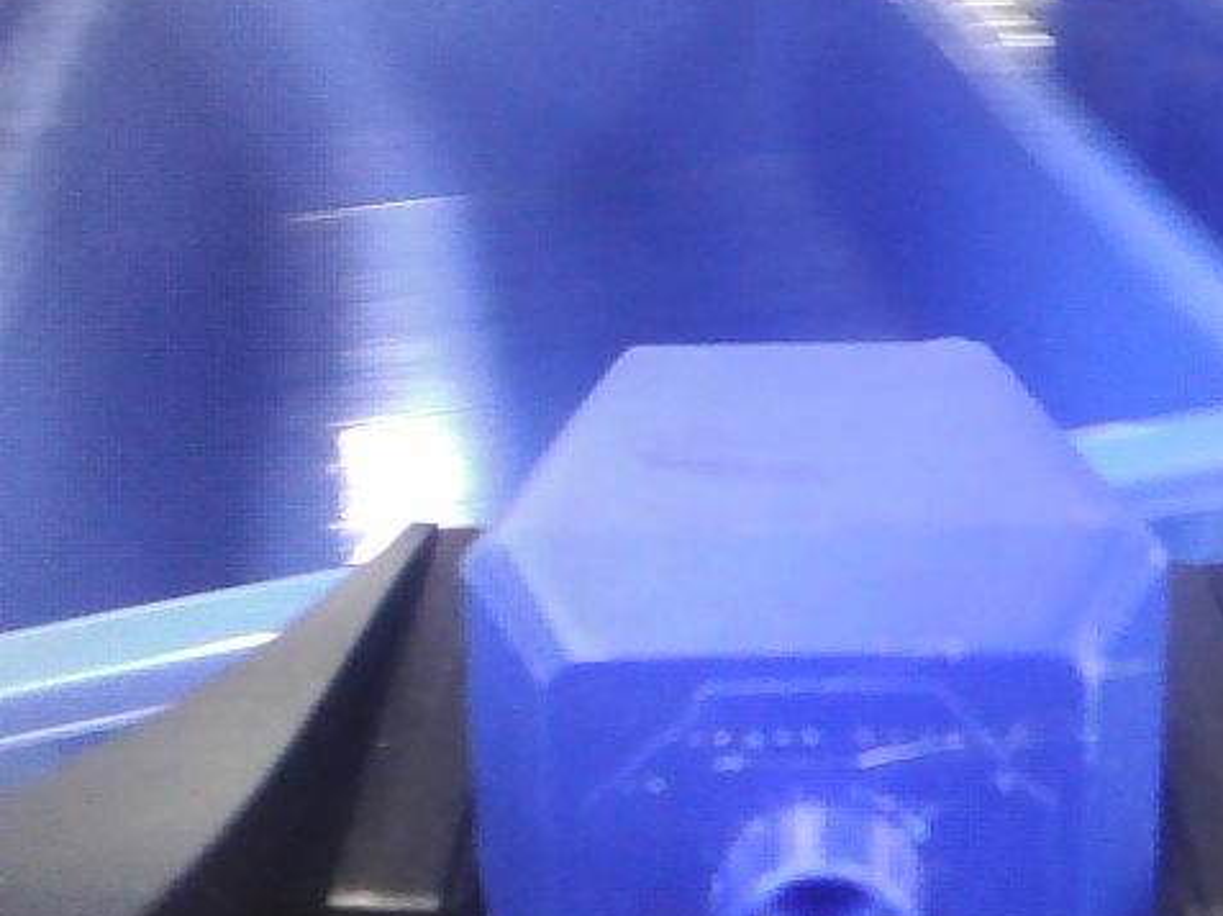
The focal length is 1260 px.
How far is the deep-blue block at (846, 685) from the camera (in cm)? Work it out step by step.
True size: about 4.2 cm
Endpoints: (470, 685), (1162, 685)
Size in pixels = 1162 - 470 = 692 px
Depth = focal length * true size / size in pixels = 1260 * 4.2 / 692 = 7.6 cm
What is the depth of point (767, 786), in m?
0.073
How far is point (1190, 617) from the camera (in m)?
0.101
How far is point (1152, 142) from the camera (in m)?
0.600
